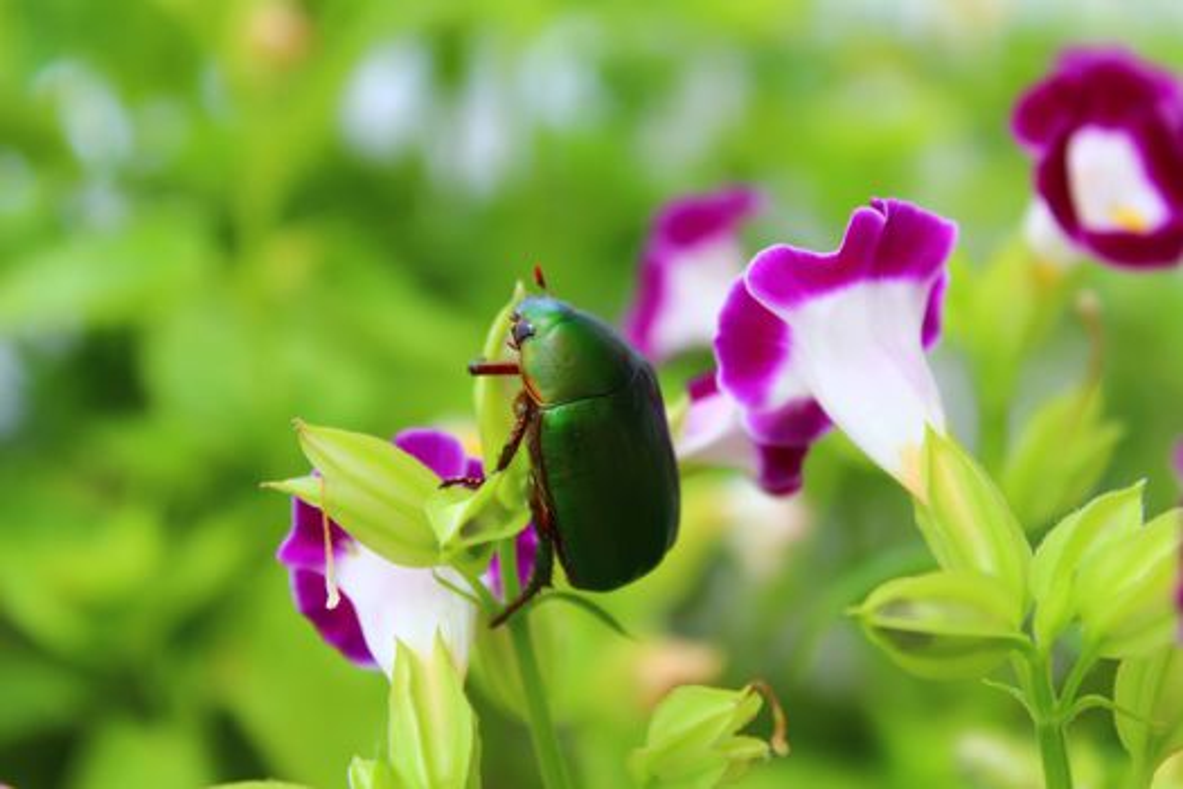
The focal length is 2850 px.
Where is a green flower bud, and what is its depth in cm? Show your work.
Pixel: (945, 623)
Edges: (855, 614), (1019, 627)
Size in pixels = √((1019 - 855)² + (627 - 614)²) = 165 px
Actual size ≈ 1.3 cm
Depth = focal length · actual size / size in pixels = 2850 · 1.3 / 165 = 22.5 cm
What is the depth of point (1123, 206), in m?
0.301
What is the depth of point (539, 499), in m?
0.230
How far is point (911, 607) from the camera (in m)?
0.222
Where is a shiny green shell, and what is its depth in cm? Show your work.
Pixel: (598, 447)
Edges: (564, 303), (629, 580)
Size in pixels = √((629 - 564)² + (580 - 303)²) = 285 px
Actual size ≈ 2.3 cm
Depth = focal length · actual size / size in pixels = 2850 · 2.3 / 285 = 23.0 cm
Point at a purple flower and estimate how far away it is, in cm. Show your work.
Pixel: (841, 341)
Edges: (762, 476), (918, 208)
Size in pixels = √((918 - 762)² + (476 - 208)²) = 310 px
Actual size ≈ 2.7 cm
Depth = focal length · actual size / size in pixels = 2850 · 2.7 / 310 = 24.8 cm
